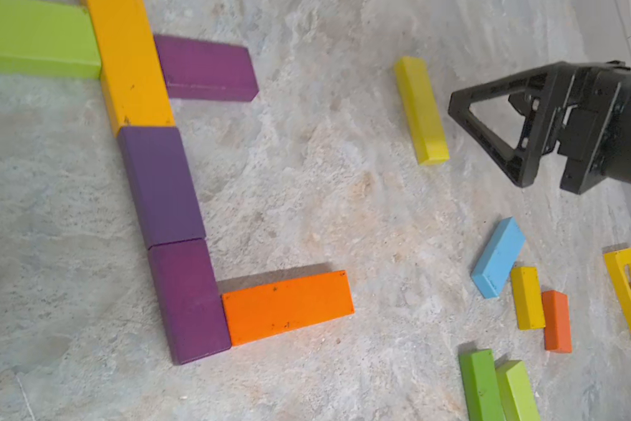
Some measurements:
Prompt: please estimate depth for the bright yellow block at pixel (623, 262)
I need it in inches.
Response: Approximately 22.3 inches.

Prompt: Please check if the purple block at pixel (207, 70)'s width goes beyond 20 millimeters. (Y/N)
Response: Y.

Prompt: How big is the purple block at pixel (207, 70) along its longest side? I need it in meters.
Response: Approximately 0.053 meters.

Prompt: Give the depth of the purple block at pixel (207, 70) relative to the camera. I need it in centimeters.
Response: Approximately 24.5 centimeters.

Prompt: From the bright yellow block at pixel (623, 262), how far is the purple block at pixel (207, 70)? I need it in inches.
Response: Approximately 22.1 inches.

